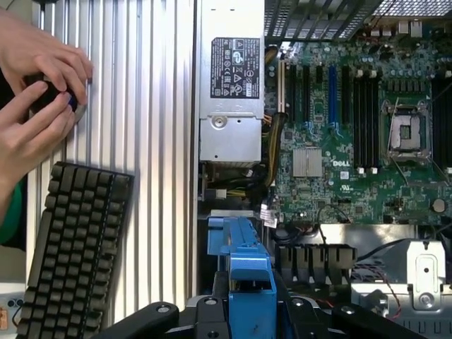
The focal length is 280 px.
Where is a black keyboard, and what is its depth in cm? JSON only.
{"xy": [83, 218], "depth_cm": 40.9}
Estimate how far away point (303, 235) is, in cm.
43.0
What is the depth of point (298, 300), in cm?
10.3
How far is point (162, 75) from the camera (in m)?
0.454
